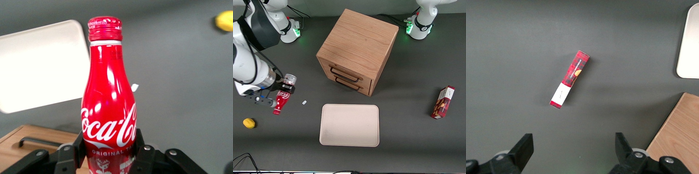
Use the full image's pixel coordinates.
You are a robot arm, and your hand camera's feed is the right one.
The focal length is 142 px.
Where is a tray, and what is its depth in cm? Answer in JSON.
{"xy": [688, 47], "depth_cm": 52.4}
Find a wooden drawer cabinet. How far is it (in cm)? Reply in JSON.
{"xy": [677, 134], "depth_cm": 51.8}
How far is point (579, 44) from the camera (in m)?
0.519
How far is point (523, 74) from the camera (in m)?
0.548
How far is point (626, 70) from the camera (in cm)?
54.7
